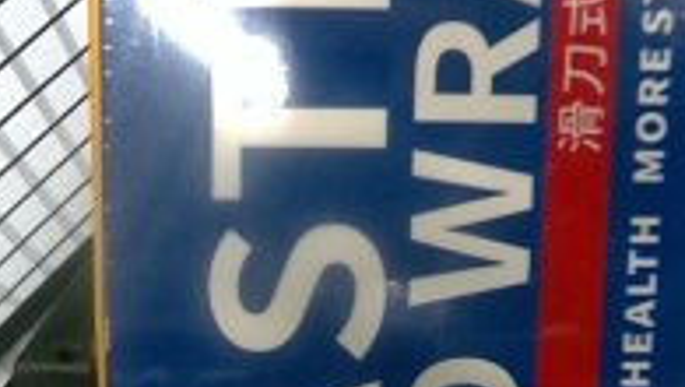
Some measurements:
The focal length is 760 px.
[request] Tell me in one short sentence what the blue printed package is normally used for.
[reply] It is normally used to hold and protect the product inside.
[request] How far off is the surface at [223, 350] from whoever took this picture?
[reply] The depth is 5.4 centimeters.
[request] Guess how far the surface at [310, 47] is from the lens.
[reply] I'd say 5.4 centimeters.
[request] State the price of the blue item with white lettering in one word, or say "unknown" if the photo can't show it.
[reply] Unknown
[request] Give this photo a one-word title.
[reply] Lettering
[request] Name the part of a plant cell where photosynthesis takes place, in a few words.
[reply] The chloroplast
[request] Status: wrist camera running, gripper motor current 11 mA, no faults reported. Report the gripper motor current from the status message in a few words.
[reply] 11 mA
